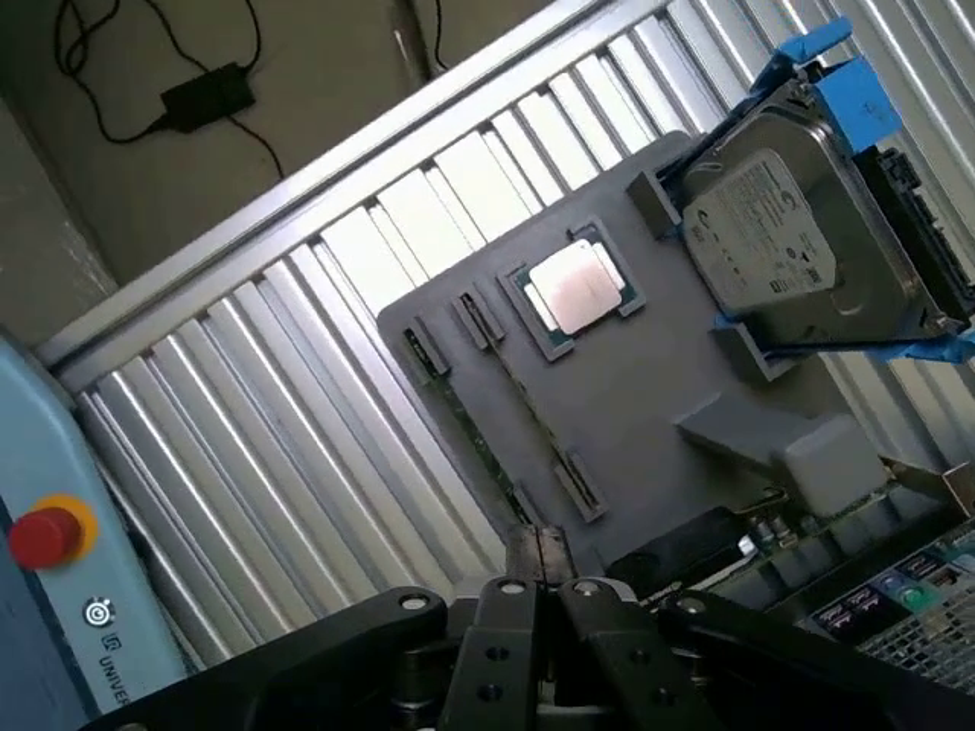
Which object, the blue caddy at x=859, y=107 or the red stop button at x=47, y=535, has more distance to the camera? the red stop button
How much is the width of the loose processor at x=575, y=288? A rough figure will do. 5 centimetres
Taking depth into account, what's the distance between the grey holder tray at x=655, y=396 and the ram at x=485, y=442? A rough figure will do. 10 centimetres
